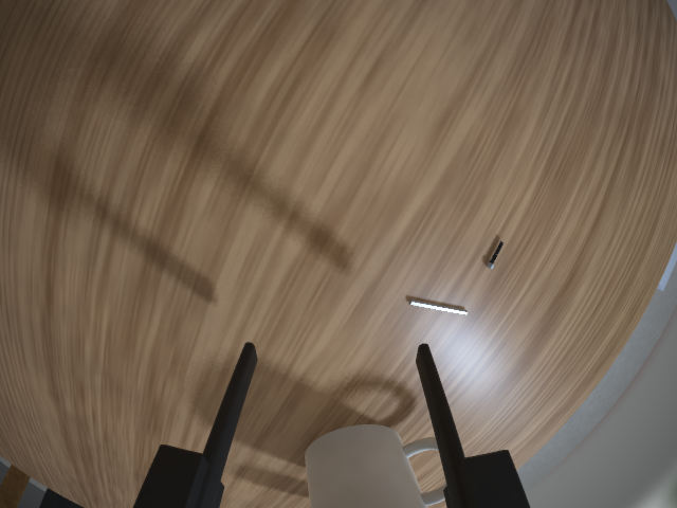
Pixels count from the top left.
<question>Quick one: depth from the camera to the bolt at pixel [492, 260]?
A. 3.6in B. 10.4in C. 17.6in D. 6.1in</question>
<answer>D. 6.1in</answer>
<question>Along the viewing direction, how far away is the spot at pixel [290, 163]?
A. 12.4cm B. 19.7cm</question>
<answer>A. 12.4cm</answer>
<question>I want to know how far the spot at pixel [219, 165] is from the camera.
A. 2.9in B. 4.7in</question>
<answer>B. 4.7in</answer>
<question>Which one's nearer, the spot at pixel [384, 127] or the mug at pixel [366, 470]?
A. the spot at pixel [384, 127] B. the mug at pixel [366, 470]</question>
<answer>A. the spot at pixel [384, 127]</answer>
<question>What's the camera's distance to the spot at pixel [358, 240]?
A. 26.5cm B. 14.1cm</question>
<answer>B. 14.1cm</answer>
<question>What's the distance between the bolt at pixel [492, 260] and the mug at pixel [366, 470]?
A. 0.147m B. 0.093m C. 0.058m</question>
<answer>A. 0.147m</answer>
